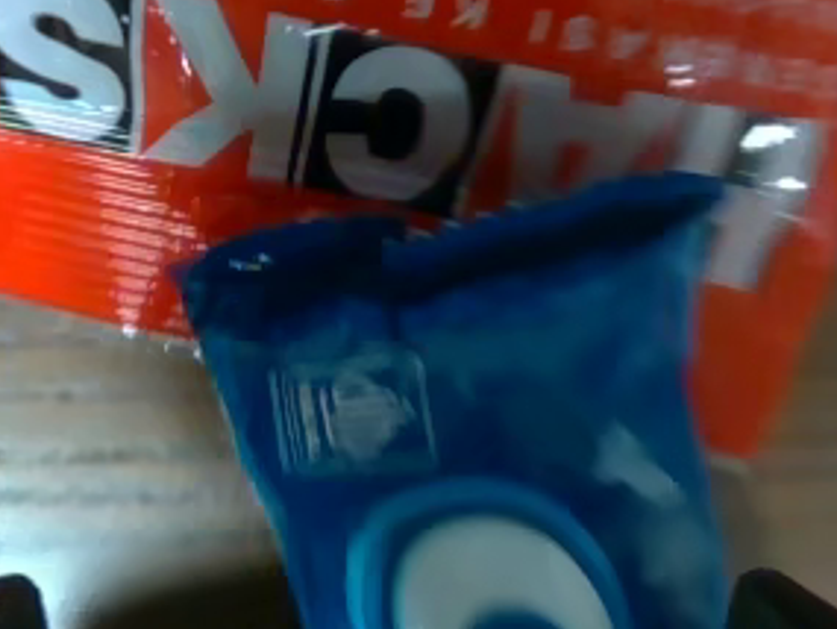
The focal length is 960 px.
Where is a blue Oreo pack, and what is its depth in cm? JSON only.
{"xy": [450, 368], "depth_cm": 9.4}
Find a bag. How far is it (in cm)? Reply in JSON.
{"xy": [242, 1], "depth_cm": 9.0}
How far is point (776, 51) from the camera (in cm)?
9.5
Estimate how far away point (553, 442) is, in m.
0.093
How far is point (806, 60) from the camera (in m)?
0.096
